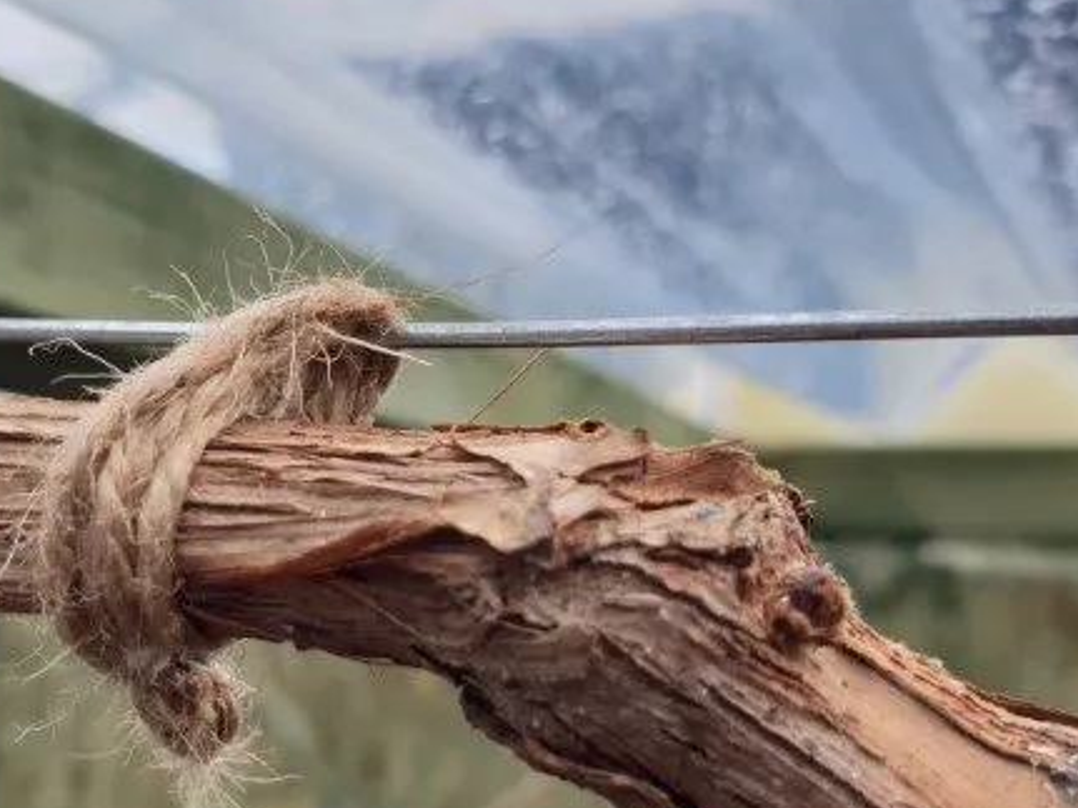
The distance between the lens and the jute twine is 208 millimeters.
